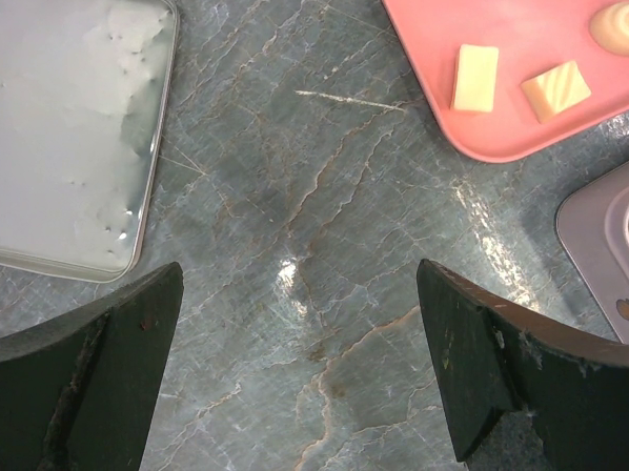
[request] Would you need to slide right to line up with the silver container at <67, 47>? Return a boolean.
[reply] false
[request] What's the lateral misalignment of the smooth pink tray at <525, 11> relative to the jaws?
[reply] 13.1 cm right
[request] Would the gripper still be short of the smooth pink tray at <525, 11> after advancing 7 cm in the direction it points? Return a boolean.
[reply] true
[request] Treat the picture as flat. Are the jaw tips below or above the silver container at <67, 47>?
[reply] below
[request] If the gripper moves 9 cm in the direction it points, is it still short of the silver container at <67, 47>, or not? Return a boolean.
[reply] true
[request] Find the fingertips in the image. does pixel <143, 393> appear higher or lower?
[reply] lower
